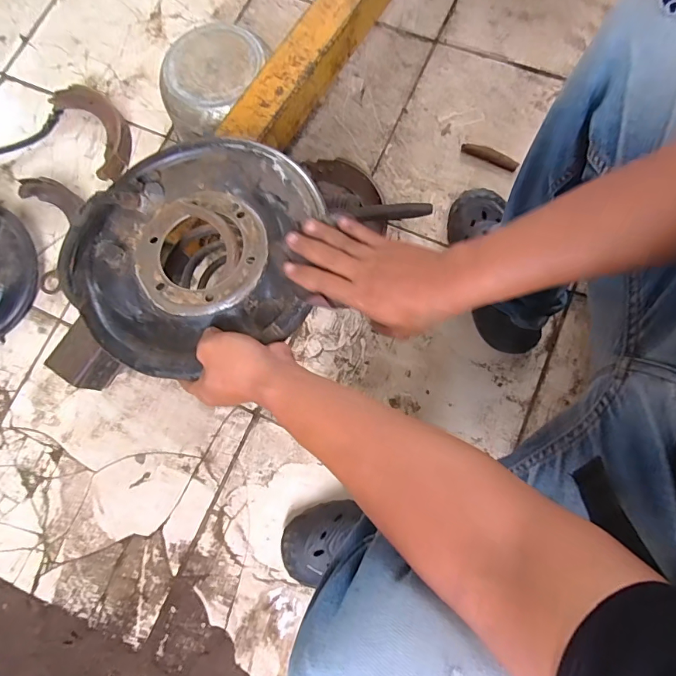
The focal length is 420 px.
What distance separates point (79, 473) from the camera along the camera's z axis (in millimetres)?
699

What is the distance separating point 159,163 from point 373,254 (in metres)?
0.274

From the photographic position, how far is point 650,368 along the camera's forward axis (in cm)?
34.1

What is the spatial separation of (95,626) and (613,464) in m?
0.760

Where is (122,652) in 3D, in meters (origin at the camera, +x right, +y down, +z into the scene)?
(-0.331, 0.482, 0.647)

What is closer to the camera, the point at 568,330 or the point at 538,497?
the point at 538,497

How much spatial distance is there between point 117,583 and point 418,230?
2.519 feet

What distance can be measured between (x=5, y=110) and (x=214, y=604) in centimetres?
101.9

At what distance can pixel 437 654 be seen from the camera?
217mm

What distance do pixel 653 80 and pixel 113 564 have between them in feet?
2.930

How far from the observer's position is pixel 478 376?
700mm

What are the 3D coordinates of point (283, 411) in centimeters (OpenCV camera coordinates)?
(-4.2, 5.7, 32.9)

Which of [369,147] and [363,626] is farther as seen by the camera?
[369,147]

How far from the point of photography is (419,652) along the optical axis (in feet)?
0.711

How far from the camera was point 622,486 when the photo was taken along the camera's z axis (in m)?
0.308

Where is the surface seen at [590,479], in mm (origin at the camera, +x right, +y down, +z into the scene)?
(184, 103, 306)

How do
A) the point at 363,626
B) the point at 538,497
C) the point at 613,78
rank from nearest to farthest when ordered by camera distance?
the point at 363,626, the point at 538,497, the point at 613,78

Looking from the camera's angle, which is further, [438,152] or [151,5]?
[151,5]

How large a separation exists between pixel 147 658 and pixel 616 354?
2.514ft

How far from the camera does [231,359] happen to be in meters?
0.358

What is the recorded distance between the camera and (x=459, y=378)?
701mm

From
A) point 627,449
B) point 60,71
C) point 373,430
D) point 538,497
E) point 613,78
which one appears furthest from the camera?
point 60,71

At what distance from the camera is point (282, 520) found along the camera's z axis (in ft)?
2.217
